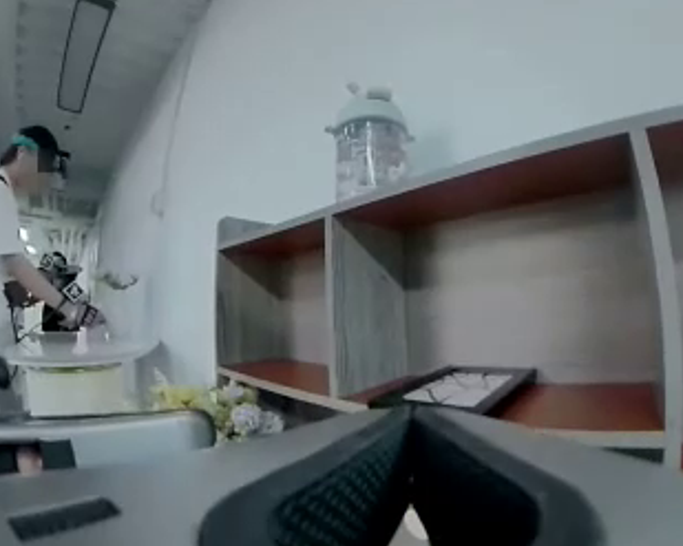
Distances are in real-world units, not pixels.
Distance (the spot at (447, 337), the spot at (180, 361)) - 40.4 inches
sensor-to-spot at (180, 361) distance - 44.2 inches
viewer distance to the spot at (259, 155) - 31.5 inches
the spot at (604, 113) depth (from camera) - 10.5 inches
